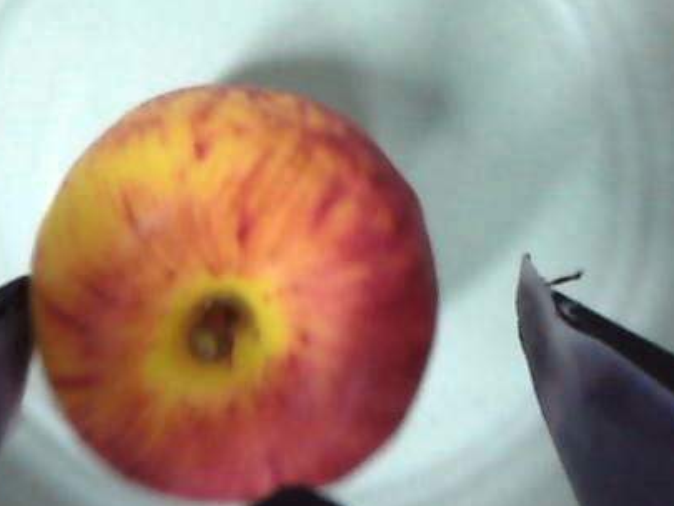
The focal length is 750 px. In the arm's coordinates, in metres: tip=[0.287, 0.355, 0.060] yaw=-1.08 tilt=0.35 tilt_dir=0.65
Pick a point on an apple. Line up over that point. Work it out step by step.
Apple: at (235, 287)
Where the gripper would land: (283, 297)
Error right in the picture ≈ -0.006 m
Error up in the picture ≈ 0.008 m
Picture right, in the arm's axes = (cos(yaw), sin(yaw)) = (cos(-1.08), sin(-1.08)) = (0.471, -0.882)
Picture up, in the arm's axes = (-sin(yaw), cos(yaw)) = (0.882, 0.471)
Move = error right × picture right + error up × picture up = -0.006 × (0.471, -0.882) + 0.008 × (0.882, 0.471) = (0.004, 0.009) m
Goal = tip + move = (0.287, 0.355) + (0.004, 0.009) = (0.291, 0.364) m
Length of the move = √(0.004² + 0.009²) = 0.010 m
Lined up before the move (within 0.02 m)? 0.010 < 0.02, so yes
